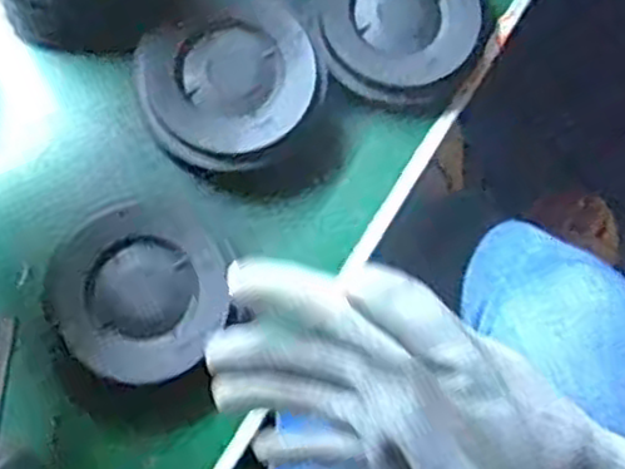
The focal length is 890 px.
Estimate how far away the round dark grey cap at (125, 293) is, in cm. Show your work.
Edges: (42, 294), (227, 294)
True span ≈ 11.6 cm
Span in the image = 227 − 42 = 185 px
Depth = focal length × true span ÷ span in the image = 890 × 11.6 ÷ 185 = 55.8 cm
